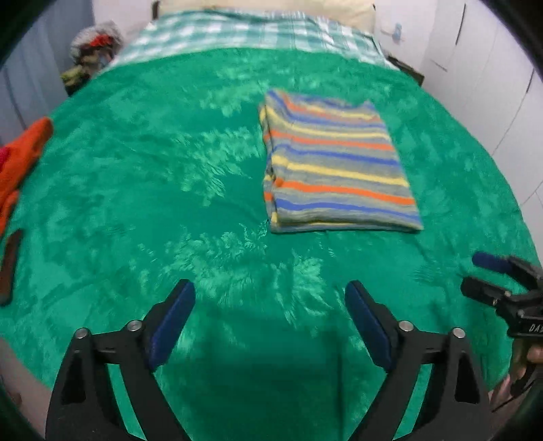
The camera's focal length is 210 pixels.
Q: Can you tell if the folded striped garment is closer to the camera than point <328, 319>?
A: No.
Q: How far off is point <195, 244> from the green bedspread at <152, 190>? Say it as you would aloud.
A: Nine centimetres.
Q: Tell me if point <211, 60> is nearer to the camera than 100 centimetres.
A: Yes.
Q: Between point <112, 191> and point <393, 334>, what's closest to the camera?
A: Point <393, 334>.
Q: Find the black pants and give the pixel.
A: Not in view.
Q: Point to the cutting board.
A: Cutting board not visible.
